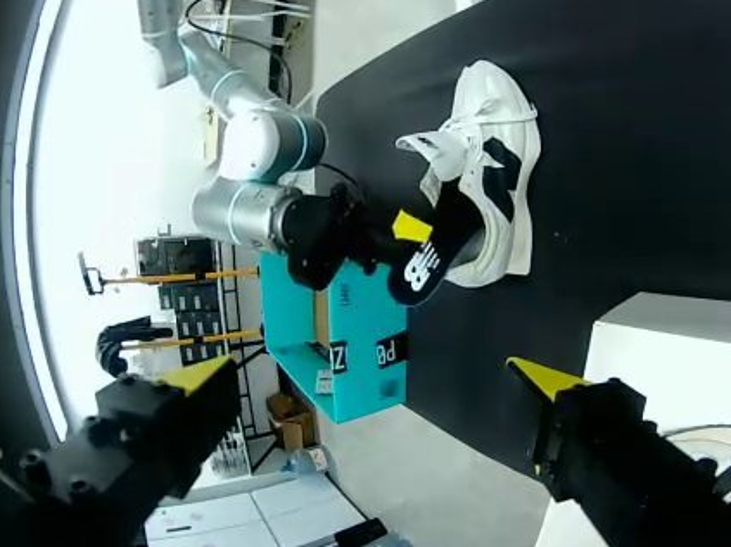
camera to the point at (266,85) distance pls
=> 3.27 meters.
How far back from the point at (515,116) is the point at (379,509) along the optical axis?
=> 2.12 meters.
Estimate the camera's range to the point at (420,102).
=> 0.56 meters.
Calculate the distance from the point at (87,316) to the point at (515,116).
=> 3.47 meters.
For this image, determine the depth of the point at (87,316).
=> 2.53 meters.
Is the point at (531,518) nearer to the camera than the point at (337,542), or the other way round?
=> The point at (531,518).
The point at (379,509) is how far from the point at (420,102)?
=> 2.94 meters.
